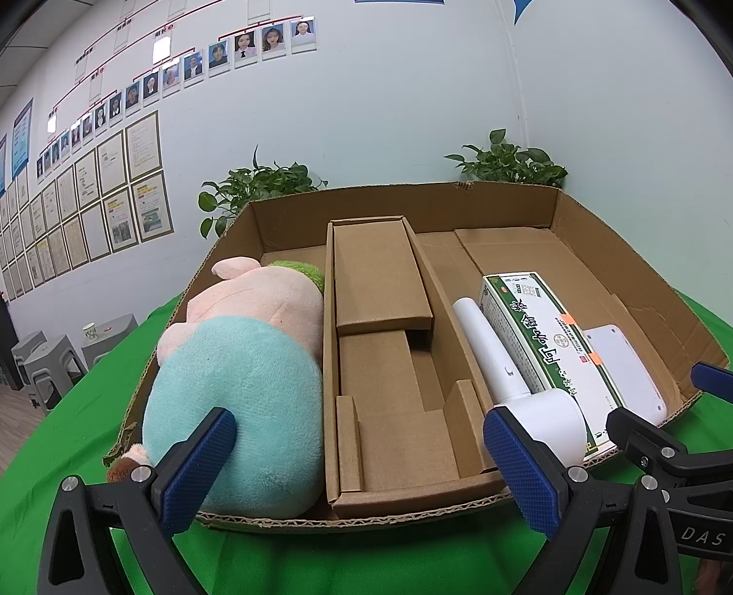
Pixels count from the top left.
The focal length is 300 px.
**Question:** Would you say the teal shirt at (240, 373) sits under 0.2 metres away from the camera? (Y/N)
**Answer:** Y.

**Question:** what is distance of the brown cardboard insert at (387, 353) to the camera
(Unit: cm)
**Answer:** Around 17.1 centimetres.

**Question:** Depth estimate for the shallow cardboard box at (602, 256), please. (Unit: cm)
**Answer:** Around 28.2 centimetres.

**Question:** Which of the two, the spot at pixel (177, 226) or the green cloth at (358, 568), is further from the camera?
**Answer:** The spot at pixel (177, 226).

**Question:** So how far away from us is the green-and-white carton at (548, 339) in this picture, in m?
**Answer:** Around 0.170 metres.

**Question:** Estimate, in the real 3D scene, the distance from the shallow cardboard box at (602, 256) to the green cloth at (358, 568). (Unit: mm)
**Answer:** Around 392 millimetres.

